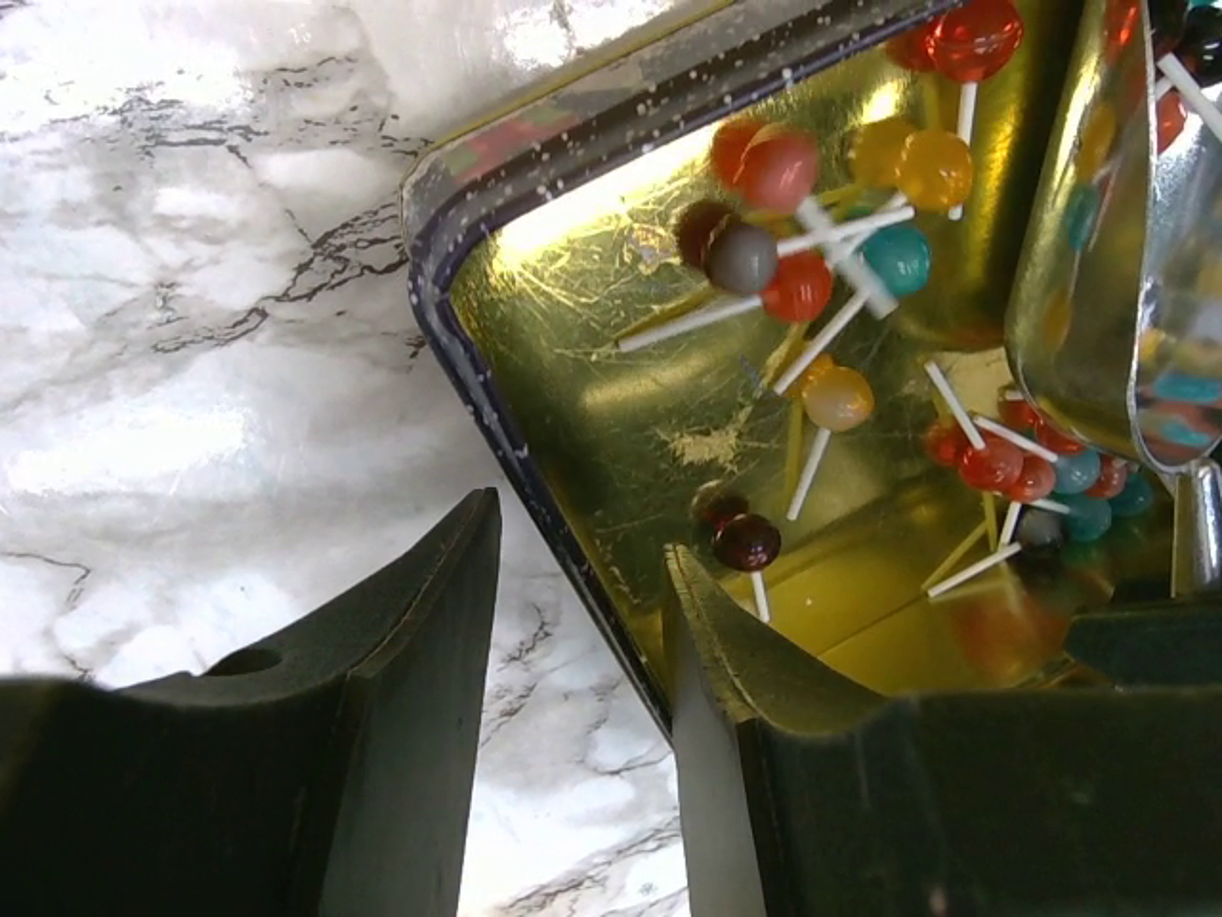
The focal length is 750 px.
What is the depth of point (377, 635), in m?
0.09
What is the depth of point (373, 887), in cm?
7.2
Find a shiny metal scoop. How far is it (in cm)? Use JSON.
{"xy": [1114, 323], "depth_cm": 13.1}
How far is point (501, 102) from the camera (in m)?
0.14
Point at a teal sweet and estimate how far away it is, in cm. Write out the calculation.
Location: (898, 249)
Edges: (878, 276), (925, 239)
Apparent size = sqrt((925 - 878)**2 + (276 - 239)**2) = 60 px
Actual size ~ 1.2 cm
Depth = focal length * actual size / apparent size = 750 * 1.2 / 60 = 15.0 cm
